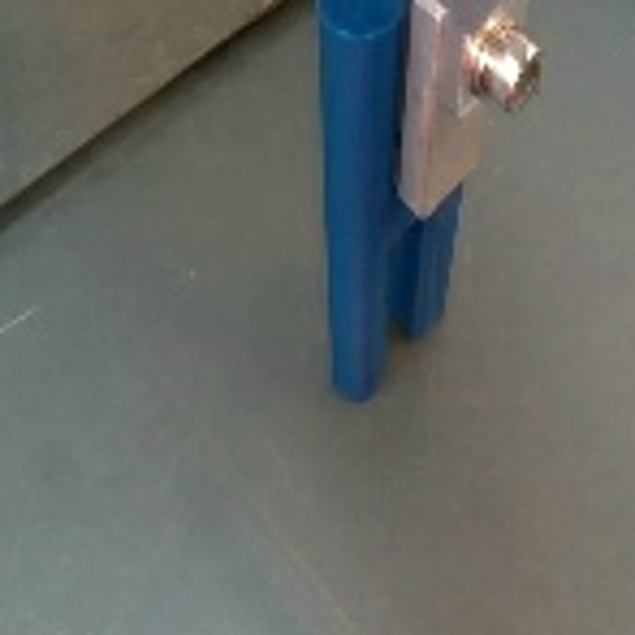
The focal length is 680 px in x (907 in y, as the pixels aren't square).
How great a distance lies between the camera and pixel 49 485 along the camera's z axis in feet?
0.626

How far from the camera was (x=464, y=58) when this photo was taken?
118 mm

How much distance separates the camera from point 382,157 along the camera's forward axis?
0.138 meters

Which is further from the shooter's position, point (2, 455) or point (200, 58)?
point (200, 58)

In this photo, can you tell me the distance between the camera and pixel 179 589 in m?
0.177

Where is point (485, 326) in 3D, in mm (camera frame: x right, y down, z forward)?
(52, 2, 206)

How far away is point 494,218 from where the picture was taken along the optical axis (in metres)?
0.224

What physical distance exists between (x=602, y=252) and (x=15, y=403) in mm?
185

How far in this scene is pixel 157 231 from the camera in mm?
228

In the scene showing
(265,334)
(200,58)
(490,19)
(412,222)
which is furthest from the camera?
(200,58)

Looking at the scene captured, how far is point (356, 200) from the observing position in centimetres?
14.5

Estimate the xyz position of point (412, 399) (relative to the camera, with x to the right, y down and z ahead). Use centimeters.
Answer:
(2.8, 1.8, 19.6)

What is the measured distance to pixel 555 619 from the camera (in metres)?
0.168

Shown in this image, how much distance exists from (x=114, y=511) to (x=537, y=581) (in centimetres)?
11.2

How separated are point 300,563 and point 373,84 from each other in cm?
9.7

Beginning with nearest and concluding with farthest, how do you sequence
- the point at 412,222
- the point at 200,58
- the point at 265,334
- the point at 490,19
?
the point at 490,19 < the point at 412,222 < the point at 265,334 < the point at 200,58

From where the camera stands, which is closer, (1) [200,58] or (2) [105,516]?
(2) [105,516]

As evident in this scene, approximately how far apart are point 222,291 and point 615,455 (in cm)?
12.2

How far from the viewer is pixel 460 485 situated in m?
0.184

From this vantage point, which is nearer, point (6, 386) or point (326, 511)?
point (326, 511)

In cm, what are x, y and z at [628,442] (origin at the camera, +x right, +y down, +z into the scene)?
(8.7, 2.6, 18.6)

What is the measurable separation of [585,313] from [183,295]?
0.125 m
